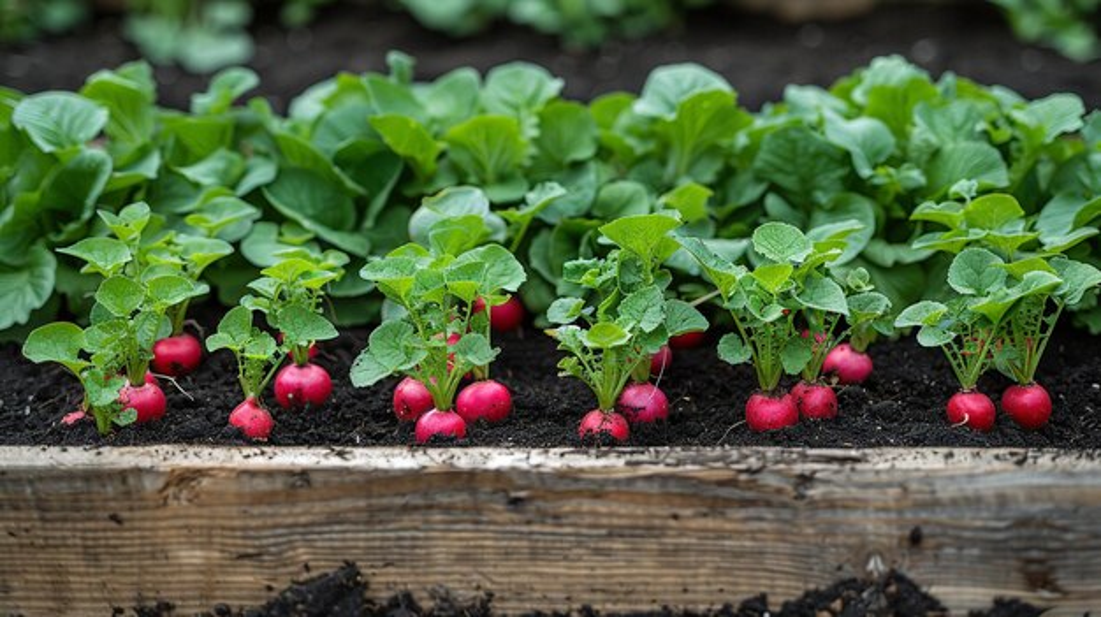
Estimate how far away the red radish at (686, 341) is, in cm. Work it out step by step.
Opposite edges: (669, 345), (705, 336)
True size: about 7.8 cm
Apparent size = sqrt((705 - 669)^2 + (345 - 336)^2) = 37 px
Focal length: about 1320 px
Distance = focal length * true size / apparent size = 1320 * 7.8 / 37 = 278.3 cm
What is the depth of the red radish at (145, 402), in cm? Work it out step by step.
Opposite edges: (129, 384), (150, 421)
True size: about 8.1 cm
Apparent size = sqrt((150 - 129)^2 + (421 - 384)^2) = 43 px
Distance = focal length * true size / apparent size = 1320 * 8.1 / 43 = 248.7 cm
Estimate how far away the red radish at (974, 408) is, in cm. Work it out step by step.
Opposite edges: (945, 410), (996, 410)
True size: about 9.2 cm
Apparent size = 996 - 945 = 51 px
Distance = focal length * true size / apparent size = 1320 * 9.2 / 51 = 238.1 cm
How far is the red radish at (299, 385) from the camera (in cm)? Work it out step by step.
Opposite edges: (273, 386), (333, 386)
True size: about 11.5 cm
Apparent size = 333 - 273 = 60 px
Distance = focal length * true size / apparent size = 1320 * 11.5 / 60 = 253.0 cm
